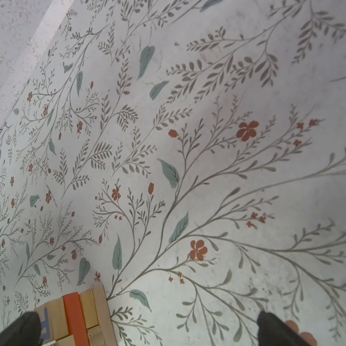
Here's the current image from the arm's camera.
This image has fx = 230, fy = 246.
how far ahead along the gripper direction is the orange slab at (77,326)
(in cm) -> 7.1 cm
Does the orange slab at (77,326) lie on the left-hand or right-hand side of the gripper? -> left
